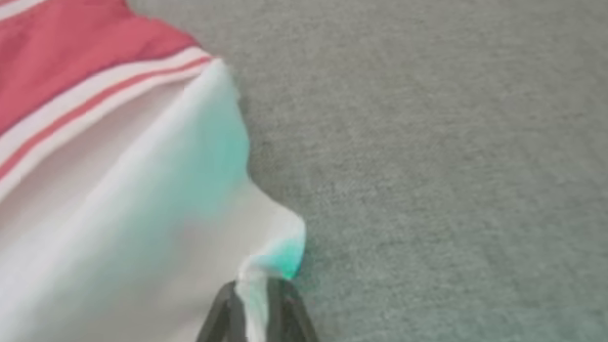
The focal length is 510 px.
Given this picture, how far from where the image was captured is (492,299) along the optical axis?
0.10 meters

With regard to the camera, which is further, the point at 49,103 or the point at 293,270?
the point at 49,103

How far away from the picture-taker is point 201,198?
0.339 feet

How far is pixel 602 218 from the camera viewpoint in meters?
0.11

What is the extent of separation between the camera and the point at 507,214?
4.35 inches

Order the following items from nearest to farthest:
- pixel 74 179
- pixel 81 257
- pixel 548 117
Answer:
1. pixel 81 257
2. pixel 74 179
3. pixel 548 117

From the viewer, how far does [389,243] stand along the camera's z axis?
0.10m

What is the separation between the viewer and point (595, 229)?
107 millimetres

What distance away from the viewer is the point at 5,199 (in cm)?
10.4

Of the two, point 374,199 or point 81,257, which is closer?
point 81,257

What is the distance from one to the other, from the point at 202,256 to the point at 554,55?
4.52 inches

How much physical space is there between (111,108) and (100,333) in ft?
0.19

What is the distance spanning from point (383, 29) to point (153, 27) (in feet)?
0.23

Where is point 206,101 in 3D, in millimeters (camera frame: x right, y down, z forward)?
(-22, -15, 113)

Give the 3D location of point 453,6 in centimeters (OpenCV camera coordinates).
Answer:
(4.7, -5.1, 17.6)

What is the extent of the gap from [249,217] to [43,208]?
0.04 m

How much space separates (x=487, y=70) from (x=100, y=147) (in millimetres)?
104

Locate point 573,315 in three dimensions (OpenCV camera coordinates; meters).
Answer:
(0.049, 0.026, 0.093)

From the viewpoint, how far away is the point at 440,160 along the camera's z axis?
0.402 feet

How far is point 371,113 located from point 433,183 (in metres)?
0.03

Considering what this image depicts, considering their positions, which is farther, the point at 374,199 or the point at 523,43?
the point at 523,43

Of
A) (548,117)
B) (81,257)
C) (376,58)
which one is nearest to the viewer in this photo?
(81,257)

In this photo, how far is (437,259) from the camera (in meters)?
0.10
